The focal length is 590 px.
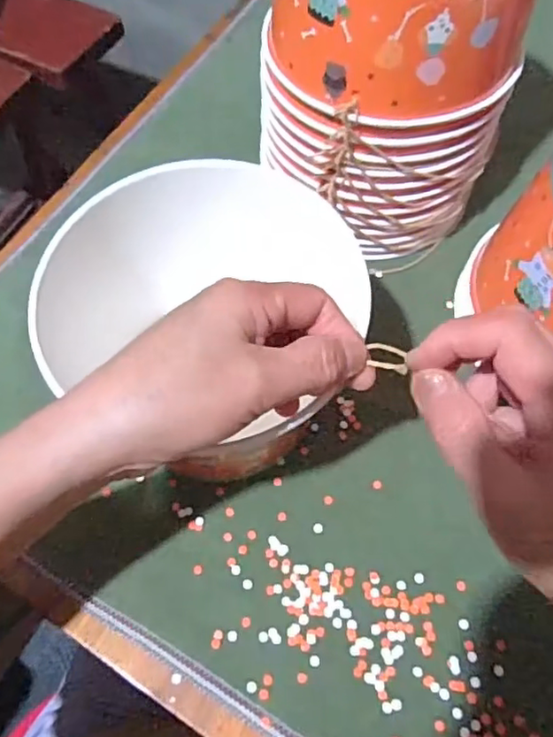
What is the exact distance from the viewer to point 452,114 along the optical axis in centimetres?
35.8

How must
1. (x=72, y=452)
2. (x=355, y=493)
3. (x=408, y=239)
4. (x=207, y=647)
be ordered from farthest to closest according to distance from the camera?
(x=408, y=239)
(x=355, y=493)
(x=207, y=647)
(x=72, y=452)

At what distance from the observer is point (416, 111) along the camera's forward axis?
346 mm

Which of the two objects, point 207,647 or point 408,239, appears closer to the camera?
point 207,647

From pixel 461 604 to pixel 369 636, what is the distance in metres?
0.058

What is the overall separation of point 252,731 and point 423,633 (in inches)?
4.31

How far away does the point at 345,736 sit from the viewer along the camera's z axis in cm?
32.9

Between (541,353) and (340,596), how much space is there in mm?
205

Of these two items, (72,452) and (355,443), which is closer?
(72,452)

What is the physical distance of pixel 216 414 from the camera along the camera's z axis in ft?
0.701

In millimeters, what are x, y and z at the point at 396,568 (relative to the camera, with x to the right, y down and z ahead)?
(71, 119, 366)

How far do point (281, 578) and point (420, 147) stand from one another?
27.6cm

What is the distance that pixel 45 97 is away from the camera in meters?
0.878

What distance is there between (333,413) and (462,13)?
0.797 feet

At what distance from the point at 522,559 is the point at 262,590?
0.564 feet

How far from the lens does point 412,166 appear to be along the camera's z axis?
378 mm

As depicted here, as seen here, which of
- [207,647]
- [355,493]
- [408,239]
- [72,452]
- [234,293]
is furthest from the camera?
[408,239]

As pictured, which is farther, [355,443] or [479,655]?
[355,443]

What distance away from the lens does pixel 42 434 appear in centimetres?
21.2

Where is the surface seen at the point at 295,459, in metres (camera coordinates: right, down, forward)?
(0.012, 0.060, 0.396)

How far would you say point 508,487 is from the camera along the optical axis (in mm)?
229

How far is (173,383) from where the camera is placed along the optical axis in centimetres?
21.3

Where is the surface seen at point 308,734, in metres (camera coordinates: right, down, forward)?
(0.016, 0.197, 0.330)
